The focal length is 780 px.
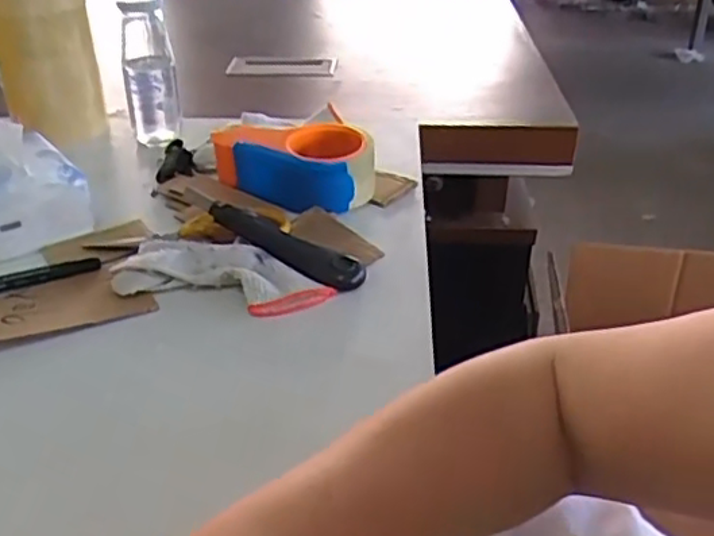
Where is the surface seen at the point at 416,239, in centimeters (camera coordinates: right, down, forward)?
(5.3, -2.5, 70.0)

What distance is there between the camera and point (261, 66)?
1.110 meters

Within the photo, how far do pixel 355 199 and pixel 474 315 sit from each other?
0.441 meters

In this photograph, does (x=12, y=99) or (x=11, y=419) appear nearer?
(x=11, y=419)

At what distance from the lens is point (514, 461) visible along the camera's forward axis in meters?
0.356

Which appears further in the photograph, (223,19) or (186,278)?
(223,19)

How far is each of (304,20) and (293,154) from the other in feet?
2.594

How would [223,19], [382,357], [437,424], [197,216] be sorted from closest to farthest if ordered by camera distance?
[437,424] < [382,357] < [197,216] < [223,19]

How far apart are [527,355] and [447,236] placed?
2.138 feet

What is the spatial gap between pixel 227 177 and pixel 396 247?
0.201m

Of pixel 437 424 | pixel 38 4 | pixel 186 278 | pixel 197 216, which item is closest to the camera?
pixel 437 424

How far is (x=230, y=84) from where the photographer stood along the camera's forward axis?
112.0 cm

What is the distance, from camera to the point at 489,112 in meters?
0.976

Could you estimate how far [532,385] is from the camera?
367mm

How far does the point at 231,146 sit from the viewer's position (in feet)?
2.443

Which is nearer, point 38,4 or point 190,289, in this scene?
point 190,289

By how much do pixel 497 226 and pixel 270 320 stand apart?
0.517 m

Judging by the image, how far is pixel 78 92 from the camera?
895mm

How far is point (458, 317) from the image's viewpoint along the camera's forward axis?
3.689 feet

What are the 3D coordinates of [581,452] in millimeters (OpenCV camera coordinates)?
(101, 84, 360)

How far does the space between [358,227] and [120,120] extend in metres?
0.400

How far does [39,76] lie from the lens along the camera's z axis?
87.5cm

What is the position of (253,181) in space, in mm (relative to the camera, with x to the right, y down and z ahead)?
(-101, -84, 749)
